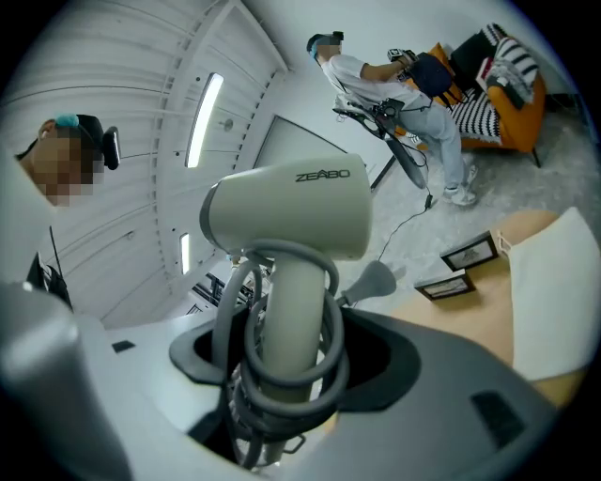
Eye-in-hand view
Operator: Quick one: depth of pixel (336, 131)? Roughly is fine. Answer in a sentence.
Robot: It's about 2173 millimetres away.
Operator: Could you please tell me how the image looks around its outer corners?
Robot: The corners are black because of the round, wide-angle lens view.
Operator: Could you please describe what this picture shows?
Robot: A fisheye view shows a pale hair dryer with its grey cord wrapped around the handle, held at a gripper, in a white room with two people wearing head-mounted gear, an orange sofa and a table with small frames on it.
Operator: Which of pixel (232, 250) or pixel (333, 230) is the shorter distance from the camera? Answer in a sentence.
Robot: Pixel (333, 230) is closest.
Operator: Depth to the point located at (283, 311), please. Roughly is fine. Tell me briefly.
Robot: 76 millimetres or so.
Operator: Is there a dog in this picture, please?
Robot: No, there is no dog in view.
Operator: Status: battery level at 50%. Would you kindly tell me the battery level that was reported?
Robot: The reported battery level is 50%.
